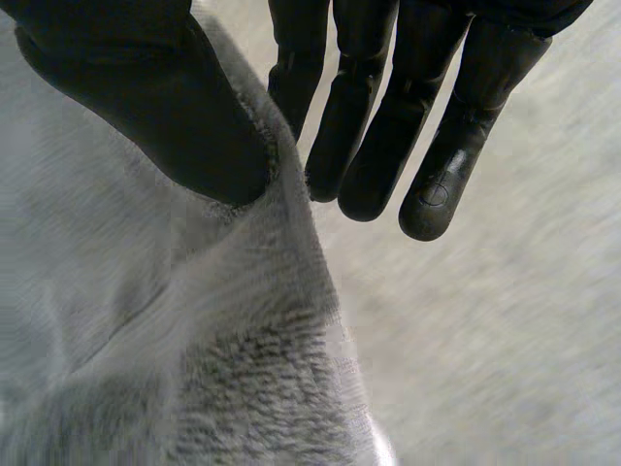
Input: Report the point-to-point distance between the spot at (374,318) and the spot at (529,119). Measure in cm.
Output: Roughly 41.7 centimetres.
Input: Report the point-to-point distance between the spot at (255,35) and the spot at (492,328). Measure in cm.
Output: Roughly 68.4 centimetres.
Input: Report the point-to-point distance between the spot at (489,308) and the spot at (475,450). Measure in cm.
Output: Roughly 26.8 centimetres.
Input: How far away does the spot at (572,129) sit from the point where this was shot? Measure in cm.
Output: Roughly 54.4 centimetres.
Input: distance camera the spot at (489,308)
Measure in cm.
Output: Roughly 63.8 centimetres.
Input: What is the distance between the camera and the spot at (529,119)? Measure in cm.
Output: Roughly 56.3 centimetres.
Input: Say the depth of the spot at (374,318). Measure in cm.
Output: Roughly 71.5 centimetres.
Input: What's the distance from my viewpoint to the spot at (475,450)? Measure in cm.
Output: Roughly 67.9 centimetres.
